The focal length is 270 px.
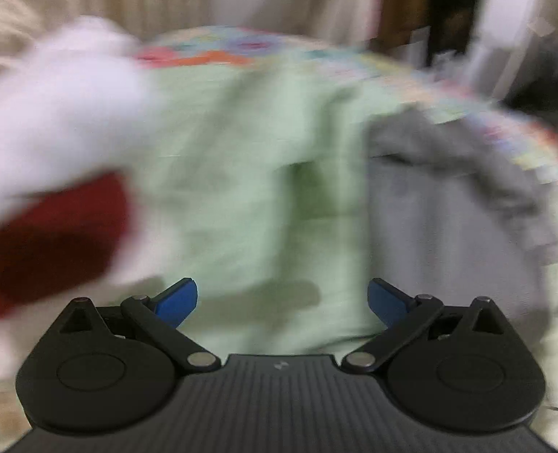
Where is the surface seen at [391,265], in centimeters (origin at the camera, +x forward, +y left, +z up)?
(22.3, -9.9, -3.5)

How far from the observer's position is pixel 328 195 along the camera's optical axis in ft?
0.797

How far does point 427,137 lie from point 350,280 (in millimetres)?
218

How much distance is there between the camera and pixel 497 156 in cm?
29.0

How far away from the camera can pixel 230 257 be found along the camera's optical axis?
219 mm

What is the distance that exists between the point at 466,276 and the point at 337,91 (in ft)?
0.823

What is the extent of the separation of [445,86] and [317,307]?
68.5 centimetres

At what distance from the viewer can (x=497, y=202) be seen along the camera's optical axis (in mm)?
274

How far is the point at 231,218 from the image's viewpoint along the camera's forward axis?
23.2 centimetres

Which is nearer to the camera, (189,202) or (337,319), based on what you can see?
(337,319)

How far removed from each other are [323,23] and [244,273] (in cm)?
92.9

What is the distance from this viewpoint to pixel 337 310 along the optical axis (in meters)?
0.197

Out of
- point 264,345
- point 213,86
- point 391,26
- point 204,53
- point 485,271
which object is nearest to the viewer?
point 264,345

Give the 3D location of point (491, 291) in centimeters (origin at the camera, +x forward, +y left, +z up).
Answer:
(21.4, -22.5, -7.1)

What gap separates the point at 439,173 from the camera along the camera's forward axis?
0.278 meters

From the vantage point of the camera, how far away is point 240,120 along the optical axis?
241 millimetres

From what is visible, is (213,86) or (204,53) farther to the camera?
(204,53)

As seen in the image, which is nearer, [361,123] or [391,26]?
[361,123]

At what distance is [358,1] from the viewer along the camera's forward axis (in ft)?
2.032

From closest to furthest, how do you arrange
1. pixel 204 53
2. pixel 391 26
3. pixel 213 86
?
pixel 213 86 → pixel 204 53 → pixel 391 26

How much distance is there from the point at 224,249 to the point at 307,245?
0.069 meters

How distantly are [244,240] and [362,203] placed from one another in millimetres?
115

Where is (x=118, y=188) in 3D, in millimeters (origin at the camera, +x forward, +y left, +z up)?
(180, 124, 29)
